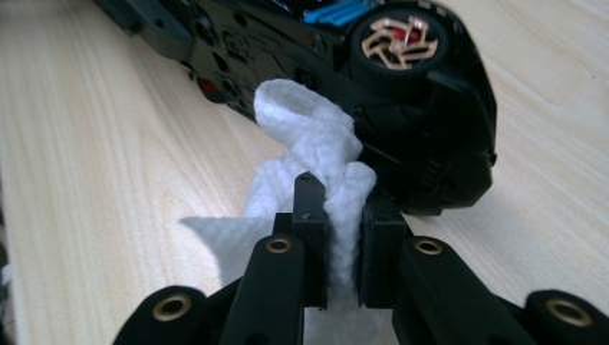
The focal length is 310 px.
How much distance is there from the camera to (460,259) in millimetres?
63

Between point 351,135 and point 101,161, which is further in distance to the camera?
point 101,161

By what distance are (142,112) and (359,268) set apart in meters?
0.137

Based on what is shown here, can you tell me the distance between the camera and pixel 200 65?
0.440 feet

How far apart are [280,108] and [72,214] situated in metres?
0.113

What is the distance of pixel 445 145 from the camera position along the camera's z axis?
0.066 m

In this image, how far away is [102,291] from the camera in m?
0.118

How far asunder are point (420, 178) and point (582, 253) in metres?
0.075

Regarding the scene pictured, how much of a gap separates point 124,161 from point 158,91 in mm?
44

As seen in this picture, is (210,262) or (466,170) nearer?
(466,170)

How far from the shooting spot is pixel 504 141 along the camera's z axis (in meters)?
0.128

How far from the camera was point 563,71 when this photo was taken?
0.462 feet

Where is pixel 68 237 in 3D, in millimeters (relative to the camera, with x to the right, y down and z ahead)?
(-99, 28, 131)

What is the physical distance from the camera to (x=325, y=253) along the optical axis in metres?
0.075

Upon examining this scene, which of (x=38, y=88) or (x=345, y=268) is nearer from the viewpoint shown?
(x=345, y=268)

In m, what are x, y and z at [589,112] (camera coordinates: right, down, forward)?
(0.119, -0.025, 0.129)

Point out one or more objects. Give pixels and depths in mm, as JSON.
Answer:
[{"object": "wipe", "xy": [309, 137], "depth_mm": 85}]

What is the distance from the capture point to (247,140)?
0.144 m
